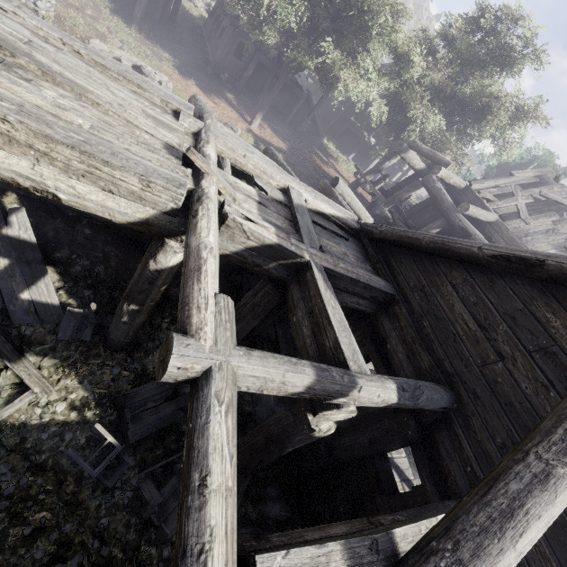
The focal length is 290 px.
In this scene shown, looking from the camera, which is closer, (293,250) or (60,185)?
(60,185)

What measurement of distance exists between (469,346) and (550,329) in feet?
3.60

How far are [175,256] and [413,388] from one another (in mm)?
4063

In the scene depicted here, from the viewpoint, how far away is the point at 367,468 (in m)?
6.00

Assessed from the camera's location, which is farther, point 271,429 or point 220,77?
point 220,77

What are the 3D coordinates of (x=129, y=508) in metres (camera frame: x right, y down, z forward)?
(-2.81, 4.09, 5.25)

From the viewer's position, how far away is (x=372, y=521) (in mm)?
3050

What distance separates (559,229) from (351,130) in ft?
72.5

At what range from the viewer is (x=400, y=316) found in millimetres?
5930

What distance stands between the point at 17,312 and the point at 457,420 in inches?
317

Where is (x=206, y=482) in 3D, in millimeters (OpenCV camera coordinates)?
(-512, 1325, 1924)

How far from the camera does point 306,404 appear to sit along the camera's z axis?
397 cm

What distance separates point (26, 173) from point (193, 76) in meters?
18.0

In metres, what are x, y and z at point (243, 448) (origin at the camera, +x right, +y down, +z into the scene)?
(-0.67, 2.77, 4.85)

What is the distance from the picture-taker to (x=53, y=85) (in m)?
3.50

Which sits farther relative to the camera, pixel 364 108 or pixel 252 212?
pixel 364 108

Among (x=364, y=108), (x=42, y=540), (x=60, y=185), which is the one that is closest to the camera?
(x=60, y=185)

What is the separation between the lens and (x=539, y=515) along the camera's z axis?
2.17 m

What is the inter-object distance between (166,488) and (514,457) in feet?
19.0

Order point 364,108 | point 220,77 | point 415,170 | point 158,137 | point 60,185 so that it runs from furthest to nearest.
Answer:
point 364,108
point 220,77
point 415,170
point 158,137
point 60,185

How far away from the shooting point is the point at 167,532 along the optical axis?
494cm

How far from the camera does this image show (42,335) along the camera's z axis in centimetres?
553

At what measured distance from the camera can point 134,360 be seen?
6357 millimetres
